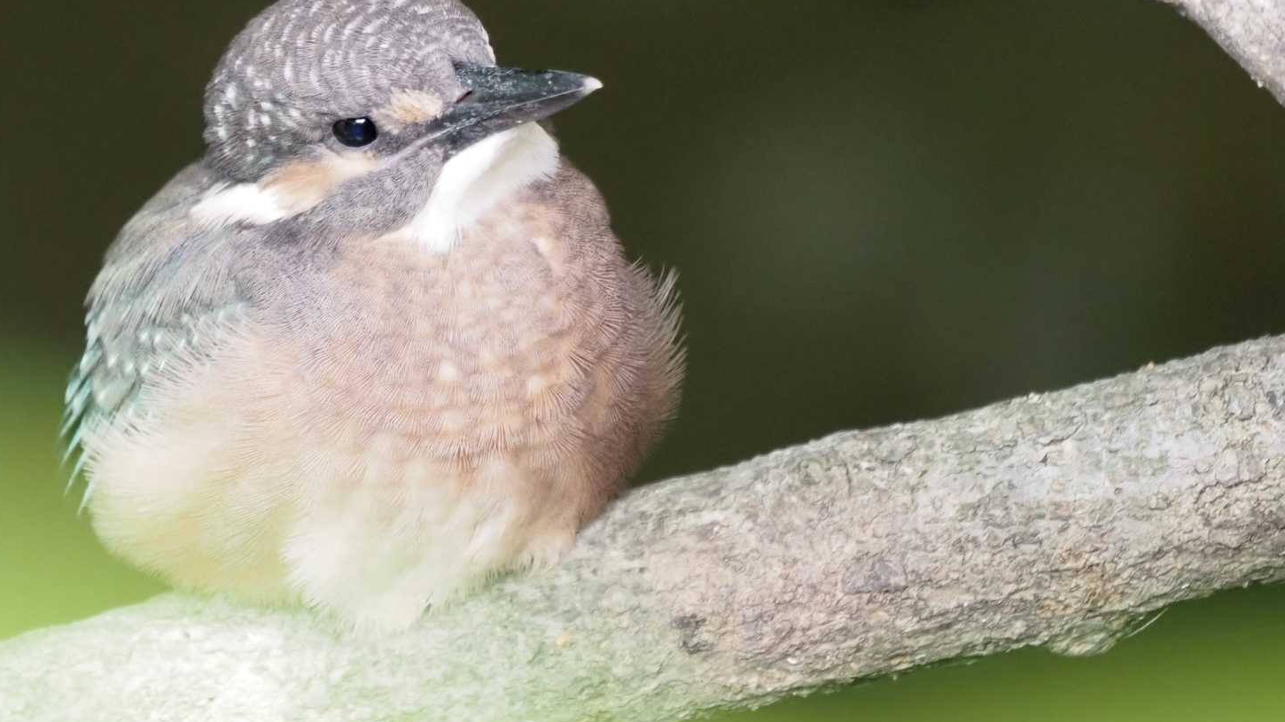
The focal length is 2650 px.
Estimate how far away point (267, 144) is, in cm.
32.0
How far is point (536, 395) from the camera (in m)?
0.319
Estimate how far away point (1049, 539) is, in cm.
29.5
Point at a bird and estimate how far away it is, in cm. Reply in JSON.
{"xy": [369, 322], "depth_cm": 31.8}
